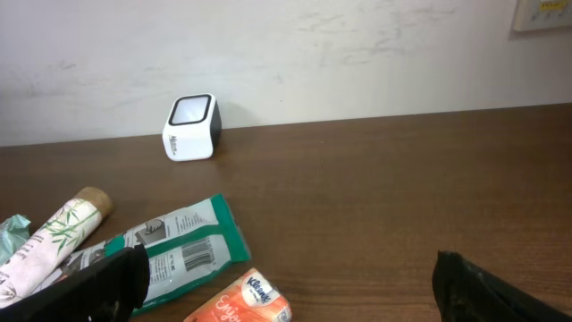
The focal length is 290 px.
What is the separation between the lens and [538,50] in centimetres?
50.5

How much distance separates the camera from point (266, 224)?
363 millimetres

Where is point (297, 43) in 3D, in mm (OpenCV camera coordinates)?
(26, -219, 545)

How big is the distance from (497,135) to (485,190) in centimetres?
16.9

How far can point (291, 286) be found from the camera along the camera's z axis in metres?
0.28

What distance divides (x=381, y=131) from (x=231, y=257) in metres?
0.37

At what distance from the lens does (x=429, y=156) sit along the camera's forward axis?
448 mm

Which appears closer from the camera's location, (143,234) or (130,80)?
(143,234)

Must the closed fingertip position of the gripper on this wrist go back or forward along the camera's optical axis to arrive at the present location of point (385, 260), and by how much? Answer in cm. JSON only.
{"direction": "forward", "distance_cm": 19.8}

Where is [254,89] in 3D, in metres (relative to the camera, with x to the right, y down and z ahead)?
(-0.060, -0.145, 0.601)

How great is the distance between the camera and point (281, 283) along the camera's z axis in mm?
286

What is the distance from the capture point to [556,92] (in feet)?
1.76

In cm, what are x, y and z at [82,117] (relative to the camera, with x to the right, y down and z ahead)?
(-47.4, -10.0, 67.9)

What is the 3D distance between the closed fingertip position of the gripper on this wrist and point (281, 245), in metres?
0.24

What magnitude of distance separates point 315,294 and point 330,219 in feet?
0.34

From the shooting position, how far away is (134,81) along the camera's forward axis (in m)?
0.62

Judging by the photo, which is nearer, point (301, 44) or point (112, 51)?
point (301, 44)

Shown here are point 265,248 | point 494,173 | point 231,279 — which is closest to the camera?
point 231,279

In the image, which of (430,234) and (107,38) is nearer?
(430,234)

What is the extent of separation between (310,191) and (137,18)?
0.47 metres

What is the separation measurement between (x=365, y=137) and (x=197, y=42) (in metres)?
0.37

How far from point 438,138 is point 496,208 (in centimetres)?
18.6

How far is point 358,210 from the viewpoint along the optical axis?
0.36 meters

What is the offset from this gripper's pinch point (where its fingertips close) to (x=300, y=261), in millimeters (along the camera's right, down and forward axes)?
(18, 72, 210)

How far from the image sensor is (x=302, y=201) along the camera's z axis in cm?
39.2

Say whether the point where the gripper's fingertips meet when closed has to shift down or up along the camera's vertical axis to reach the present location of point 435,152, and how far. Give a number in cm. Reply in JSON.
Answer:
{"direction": "up", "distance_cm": 4.7}

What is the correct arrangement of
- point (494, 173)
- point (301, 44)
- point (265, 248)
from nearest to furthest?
point (265, 248), point (494, 173), point (301, 44)
